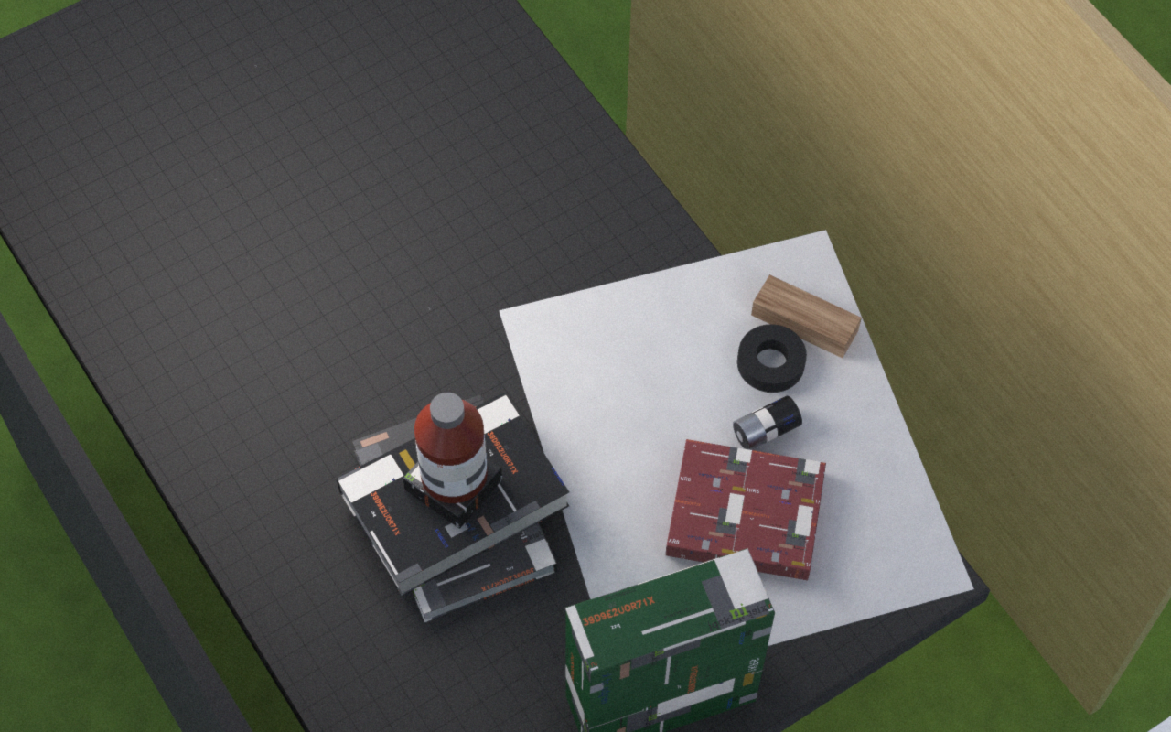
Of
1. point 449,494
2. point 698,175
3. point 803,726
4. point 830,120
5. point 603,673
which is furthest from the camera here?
point 698,175

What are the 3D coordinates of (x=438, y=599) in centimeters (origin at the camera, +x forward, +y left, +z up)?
(199.9, 13.8, -22.0)

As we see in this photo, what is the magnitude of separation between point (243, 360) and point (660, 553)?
1.539 feet

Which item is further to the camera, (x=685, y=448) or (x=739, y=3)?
(x=739, y=3)

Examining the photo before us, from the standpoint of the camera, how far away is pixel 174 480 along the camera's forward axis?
2082 millimetres

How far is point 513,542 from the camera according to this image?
6.657ft

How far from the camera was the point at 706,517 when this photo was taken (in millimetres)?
2040

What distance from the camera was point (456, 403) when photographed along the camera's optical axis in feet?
6.186

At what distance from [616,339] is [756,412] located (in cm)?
17.1

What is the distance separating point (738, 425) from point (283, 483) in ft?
1.477

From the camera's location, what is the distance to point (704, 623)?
1782 millimetres

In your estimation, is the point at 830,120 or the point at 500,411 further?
the point at 830,120

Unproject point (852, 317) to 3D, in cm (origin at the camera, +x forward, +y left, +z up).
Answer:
(214.5, -26.9, 4.9)

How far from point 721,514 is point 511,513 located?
0.665 feet

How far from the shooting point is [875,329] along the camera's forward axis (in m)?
2.862

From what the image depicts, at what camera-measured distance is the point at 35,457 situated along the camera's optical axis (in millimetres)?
2575

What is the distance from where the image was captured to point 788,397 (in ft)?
6.881
